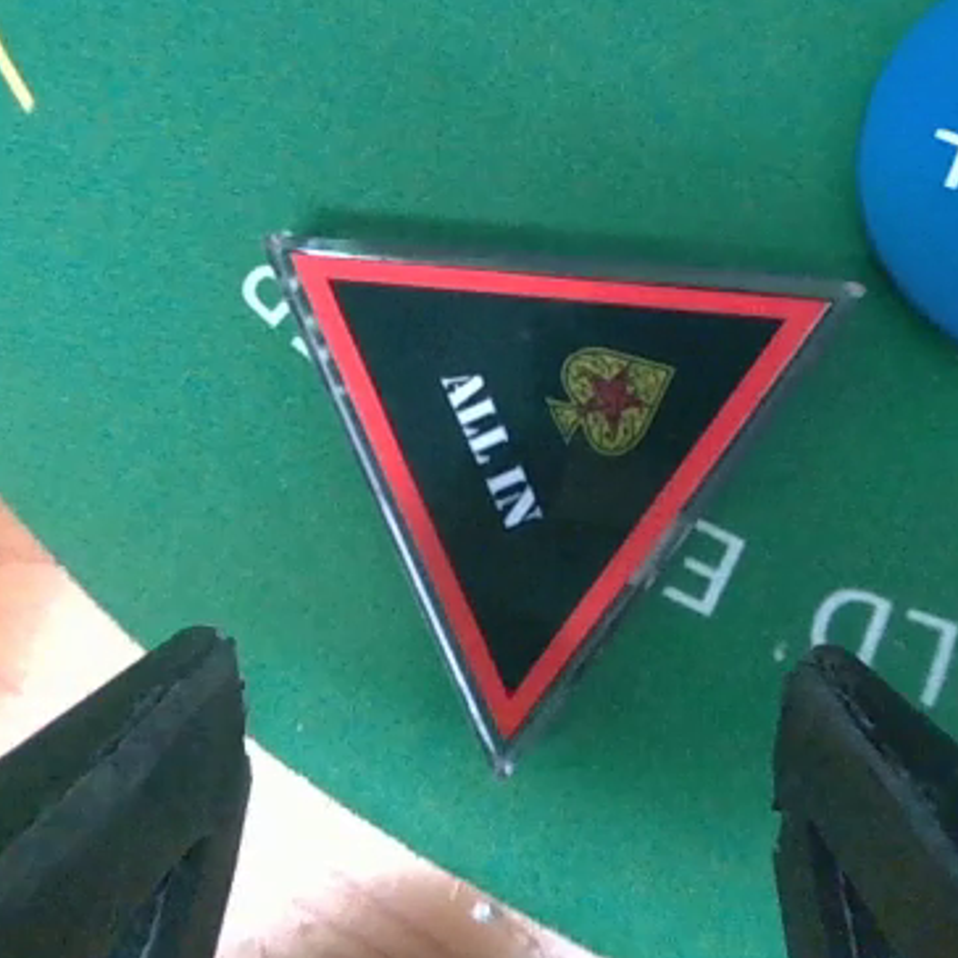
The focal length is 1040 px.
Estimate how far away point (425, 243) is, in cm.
13.0
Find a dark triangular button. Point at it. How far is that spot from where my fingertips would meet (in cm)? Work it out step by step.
Where the fingertips would meet: at (520, 697), depth ≈ 9.5 cm
Dark triangular button: at (546, 414), depth ≈ 11.7 cm
Forward = object depth - fingertip depth = 11.7 - 9.5 = 2.2 cm
Right of the fingertips ≈ 0.3 cm
Down from the fingertips ≈ -2.5 cm
Distance = sqrt(forward^2 + right^2 + down^2) = sqrt(2.2^2 + 0.3^2 + (-2.5)^2) = 3.3 cm
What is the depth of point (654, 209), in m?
0.13
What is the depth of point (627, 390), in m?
0.12
